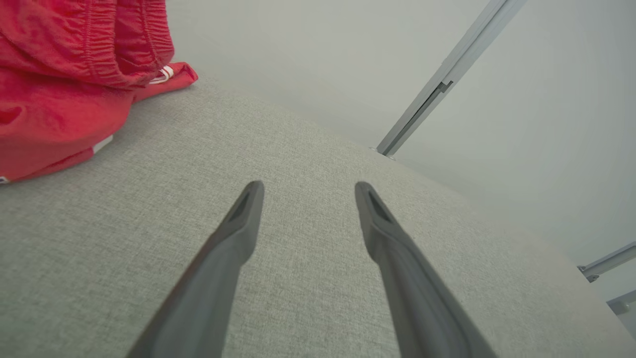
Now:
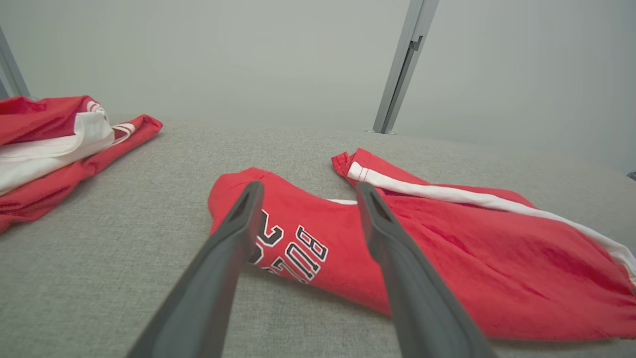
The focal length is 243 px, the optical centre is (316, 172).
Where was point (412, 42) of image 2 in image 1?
[442, 83]
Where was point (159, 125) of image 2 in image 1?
[194, 77]
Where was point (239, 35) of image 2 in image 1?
[289, 14]
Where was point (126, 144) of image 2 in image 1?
[162, 87]
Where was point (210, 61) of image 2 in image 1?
[251, 28]
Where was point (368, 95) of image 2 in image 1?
[384, 116]
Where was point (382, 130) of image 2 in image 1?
[384, 152]
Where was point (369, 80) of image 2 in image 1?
[391, 103]
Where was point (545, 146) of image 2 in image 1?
[517, 217]
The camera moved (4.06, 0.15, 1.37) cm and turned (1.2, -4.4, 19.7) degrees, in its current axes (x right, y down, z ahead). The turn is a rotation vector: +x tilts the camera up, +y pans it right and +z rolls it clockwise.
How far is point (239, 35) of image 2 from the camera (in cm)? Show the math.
Same point in image 1: (289, 14)
Lens distortion: small
Corrected for the turn = (289, 14) rotated by (-1.2, 4.4, -19.7) degrees = (258, 38)
Parallax in x = 258 − 239 = 19 px
Pixels from centre = 258 − 316 = -58 px
Depth = (focal length × move right − pixels from centre × move ahead) / parallax = (243 × 4.06 − (-58) × 1.37) / 19 = (986.58 − (-79.46)) / 19 = 1066.04 / 19 = 56.1 cm
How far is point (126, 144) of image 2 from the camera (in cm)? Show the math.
Same point in image 1: (162, 87)
Lens distortion: small
Corrected for the turn = (162, 87) rotated by (-1.2, 4.4, -19.7) degrees = (170, 147)
Parallax in x = 170 − 126 = 44 px
Pixels from centre = 170 − 316 = -146 px
Depth = (focal length × move right − pixels from centre × move ahead) / parallax = (243 × 4.06 − (-146) × 1.37) / 44 = (986.58 − (-200.02)) / 44 = 1186.6 / 44 = 27.0 cm
